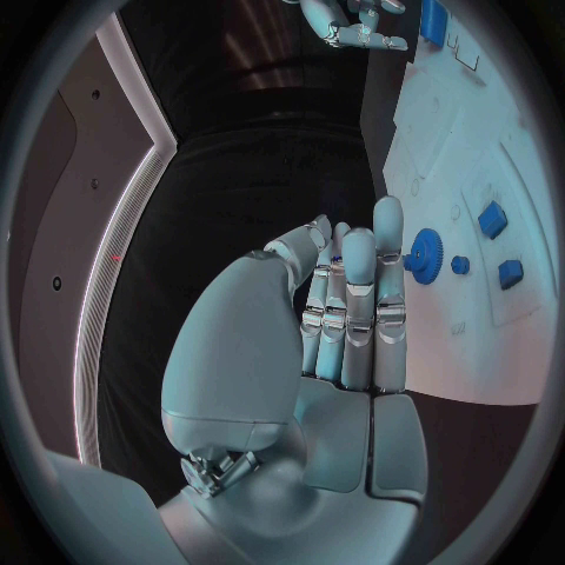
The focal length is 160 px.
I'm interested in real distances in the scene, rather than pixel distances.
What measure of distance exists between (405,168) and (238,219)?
2.443 ft

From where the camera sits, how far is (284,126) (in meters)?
1.03

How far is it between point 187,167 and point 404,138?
1479 mm

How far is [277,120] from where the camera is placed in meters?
1.08

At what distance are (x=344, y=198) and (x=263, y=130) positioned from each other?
33.45 inches

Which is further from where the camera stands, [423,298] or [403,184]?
[403,184]

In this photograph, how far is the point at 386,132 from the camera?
0.861 feet

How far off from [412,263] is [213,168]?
1.24 m

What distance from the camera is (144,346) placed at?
655 mm

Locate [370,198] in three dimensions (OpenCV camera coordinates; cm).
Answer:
(44.7, -35.0, 71.9)

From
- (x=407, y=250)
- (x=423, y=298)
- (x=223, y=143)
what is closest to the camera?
(x=423, y=298)

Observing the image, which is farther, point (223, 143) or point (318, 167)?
point (223, 143)

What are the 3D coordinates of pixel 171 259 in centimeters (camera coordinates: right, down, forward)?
(-65.9, -10.6, 79.0)

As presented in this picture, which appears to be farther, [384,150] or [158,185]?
[158,185]

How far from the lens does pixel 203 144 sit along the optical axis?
116.3 centimetres

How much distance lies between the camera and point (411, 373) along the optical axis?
0.18 m

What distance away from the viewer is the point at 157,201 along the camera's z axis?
3.356 feet

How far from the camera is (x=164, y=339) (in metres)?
0.65

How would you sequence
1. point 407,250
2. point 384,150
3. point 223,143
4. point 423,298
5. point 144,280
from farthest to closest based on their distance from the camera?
point 223,143 > point 144,280 > point 384,150 > point 407,250 > point 423,298

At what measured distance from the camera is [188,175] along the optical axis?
1.03 metres

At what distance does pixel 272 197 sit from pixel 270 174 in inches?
6.27

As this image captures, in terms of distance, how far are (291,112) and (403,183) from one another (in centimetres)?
130.3

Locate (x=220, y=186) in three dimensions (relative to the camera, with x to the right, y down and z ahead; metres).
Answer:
(-0.405, -0.488, 0.902)
